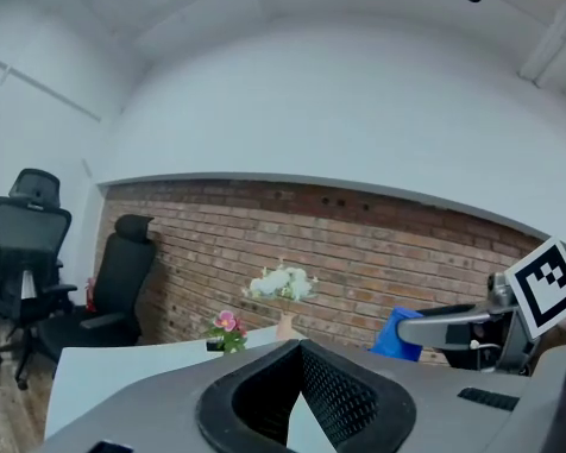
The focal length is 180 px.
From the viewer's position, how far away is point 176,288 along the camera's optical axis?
1.03m

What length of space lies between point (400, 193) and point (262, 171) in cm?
61.6

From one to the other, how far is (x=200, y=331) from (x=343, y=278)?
2.881 ft

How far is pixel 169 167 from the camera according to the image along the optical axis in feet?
3.47

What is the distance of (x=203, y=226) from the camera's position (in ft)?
3.46

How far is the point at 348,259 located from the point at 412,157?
0.53m

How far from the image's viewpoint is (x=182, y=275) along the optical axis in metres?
1.03

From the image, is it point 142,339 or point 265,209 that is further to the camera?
point 142,339

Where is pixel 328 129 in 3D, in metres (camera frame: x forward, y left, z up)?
(0.783, -0.203, 0.456)

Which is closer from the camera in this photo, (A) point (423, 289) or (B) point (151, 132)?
(A) point (423, 289)

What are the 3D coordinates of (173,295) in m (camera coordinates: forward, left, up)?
(1.032, 0.725, -0.428)

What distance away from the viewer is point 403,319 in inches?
6.26

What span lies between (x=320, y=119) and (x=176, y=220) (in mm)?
1052

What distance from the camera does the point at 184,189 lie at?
1.17 meters

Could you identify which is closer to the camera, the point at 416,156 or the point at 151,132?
the point at 416,156

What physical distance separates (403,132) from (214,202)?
41.44 inches

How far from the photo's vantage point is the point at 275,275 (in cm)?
53.7

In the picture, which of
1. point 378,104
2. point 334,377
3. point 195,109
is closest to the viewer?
point 334,377

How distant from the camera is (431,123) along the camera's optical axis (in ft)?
2.12

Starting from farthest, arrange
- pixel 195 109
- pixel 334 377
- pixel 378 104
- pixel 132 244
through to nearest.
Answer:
pixel 195 109 → pixel 132 244 → pixel 378 104 → pixel 334 377

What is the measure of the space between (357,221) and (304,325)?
0.55m

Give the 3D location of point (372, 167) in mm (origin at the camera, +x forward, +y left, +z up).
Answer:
(689, -365, 255)

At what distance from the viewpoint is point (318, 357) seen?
79 millimetres
